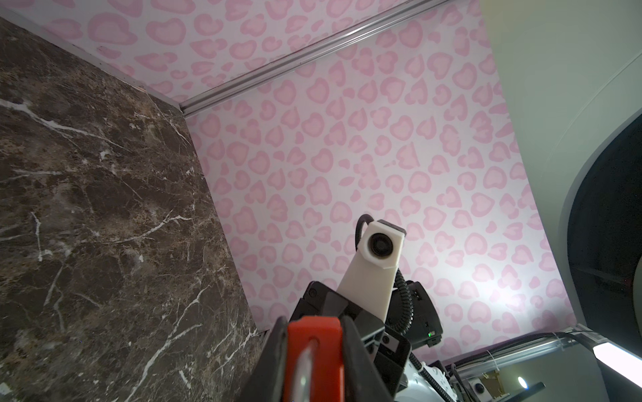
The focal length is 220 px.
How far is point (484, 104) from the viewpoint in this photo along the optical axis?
2.245ft

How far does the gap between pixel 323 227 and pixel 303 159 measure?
0.21m

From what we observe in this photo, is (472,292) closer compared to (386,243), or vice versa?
(386,243)

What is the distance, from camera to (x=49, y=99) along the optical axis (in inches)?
12.65

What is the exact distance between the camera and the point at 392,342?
0.19 m

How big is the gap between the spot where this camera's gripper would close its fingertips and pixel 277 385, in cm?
3.2

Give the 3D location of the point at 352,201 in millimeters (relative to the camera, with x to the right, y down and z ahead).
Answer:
(130, 3, 729)

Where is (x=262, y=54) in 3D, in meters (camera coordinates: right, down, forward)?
(-0.136, -0.380, 0.624)

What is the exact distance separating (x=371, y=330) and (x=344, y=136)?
618 mm

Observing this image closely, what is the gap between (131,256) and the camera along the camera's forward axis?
366 millimetres

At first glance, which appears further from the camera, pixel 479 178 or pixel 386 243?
pixel 479 178

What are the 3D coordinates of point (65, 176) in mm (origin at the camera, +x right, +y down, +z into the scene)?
(-340, -32, 309)

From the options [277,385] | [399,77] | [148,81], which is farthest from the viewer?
[399,77]

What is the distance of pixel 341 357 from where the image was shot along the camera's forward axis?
0.08 m

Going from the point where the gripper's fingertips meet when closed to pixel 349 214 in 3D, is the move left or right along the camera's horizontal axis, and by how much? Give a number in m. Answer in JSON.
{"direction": "right", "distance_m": 0.121}

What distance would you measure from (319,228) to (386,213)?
223 millimetres

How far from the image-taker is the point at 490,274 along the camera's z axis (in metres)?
0.71

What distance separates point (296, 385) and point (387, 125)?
28.81 inches

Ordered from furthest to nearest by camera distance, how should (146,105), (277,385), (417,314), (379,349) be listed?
(146,105), (417,314), (379,349), (277,385)

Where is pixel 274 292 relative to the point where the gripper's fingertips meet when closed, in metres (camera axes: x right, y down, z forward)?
(-0.127, 0.240, 0.666)

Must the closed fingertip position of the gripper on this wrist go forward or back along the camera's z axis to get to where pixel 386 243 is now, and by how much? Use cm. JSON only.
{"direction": "forward", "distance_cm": 10.5}

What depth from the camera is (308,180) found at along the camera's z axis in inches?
28.82

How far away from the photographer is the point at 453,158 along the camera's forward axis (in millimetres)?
702

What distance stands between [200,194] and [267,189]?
202 mm

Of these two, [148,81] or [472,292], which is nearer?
[148,81]

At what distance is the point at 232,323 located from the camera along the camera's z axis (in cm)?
57.1

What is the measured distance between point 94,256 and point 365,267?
0.37m
